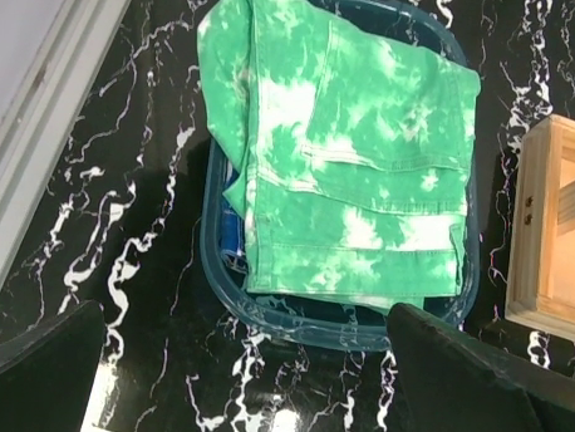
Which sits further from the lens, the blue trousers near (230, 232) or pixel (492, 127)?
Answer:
pixel (492, 127)
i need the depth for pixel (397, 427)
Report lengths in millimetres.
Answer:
464 mm
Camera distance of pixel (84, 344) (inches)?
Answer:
4.9 in
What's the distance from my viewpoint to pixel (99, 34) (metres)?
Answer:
0.552 m
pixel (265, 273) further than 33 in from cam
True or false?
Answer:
false
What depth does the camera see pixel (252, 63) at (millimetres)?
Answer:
418 mm
